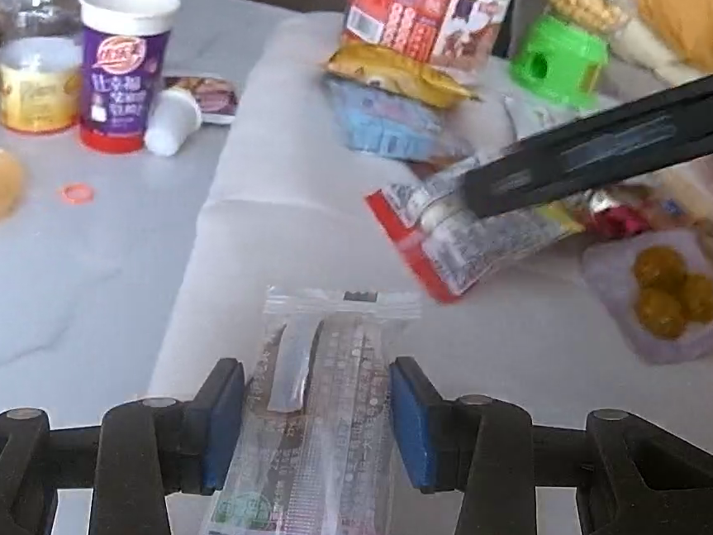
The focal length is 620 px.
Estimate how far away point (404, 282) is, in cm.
24.7
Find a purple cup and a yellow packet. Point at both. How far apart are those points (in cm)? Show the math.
Purple cup: at (128, 69), depth ≈ 44.8 cm
Yellow packet: at (401, 69), depth ≈ 36.1 cm
Difference in the image plane ≈ 19.5 cm
Depth difference = 44.8 - 36.1 = 8.7 cm
Total distance = sqrt(difference in the image plane^2 + depth difference^2) = sqrt(19.5^2 + 8.7^2) = 21.4 cm
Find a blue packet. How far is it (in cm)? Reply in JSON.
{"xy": [384, 118], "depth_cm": 33.0}
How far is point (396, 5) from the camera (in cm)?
40.7
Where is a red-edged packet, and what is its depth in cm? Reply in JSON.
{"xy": [442, 250], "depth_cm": 25.4}
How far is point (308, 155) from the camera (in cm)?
30.8
